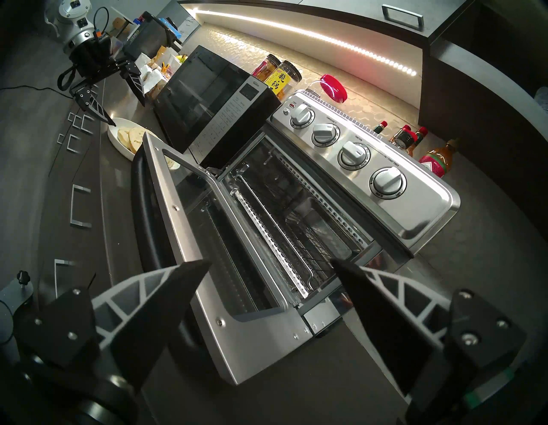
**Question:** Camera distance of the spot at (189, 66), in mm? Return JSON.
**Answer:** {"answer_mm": 677}

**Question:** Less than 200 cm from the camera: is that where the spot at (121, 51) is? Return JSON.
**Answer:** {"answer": true}

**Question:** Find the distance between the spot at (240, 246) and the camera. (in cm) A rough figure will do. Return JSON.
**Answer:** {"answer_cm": 39}

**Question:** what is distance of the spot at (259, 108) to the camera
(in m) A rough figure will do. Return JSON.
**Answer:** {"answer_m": 0.47}

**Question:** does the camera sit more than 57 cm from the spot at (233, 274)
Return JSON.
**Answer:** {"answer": false}

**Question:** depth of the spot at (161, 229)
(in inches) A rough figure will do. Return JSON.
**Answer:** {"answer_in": 10}

